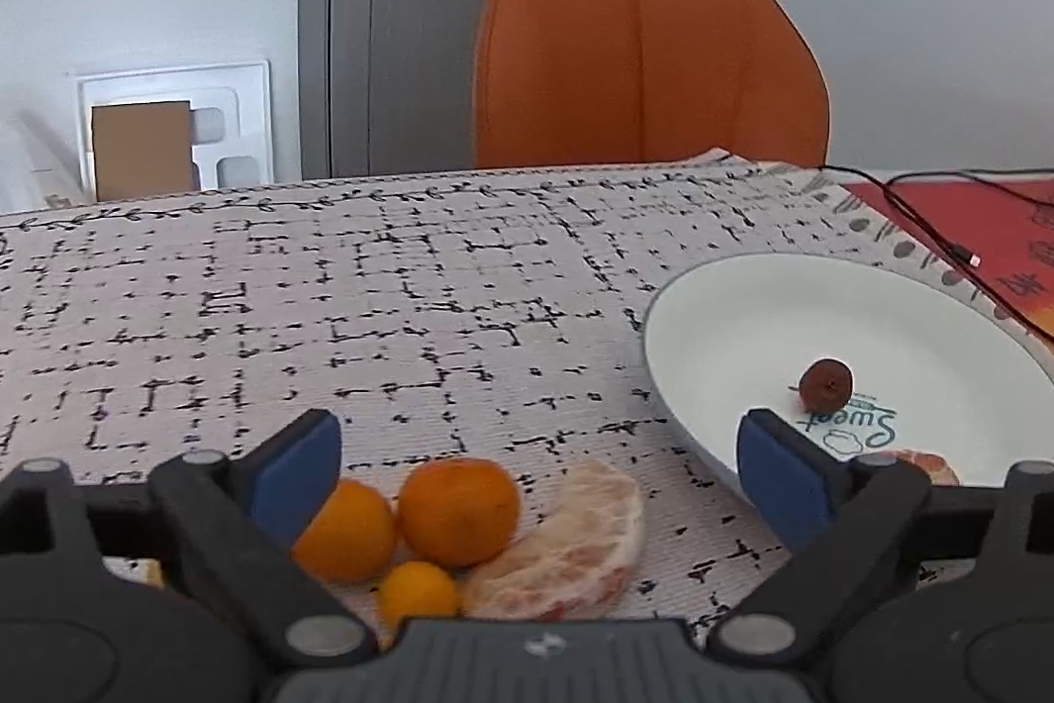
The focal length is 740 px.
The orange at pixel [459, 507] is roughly 4.0 centimetres across.
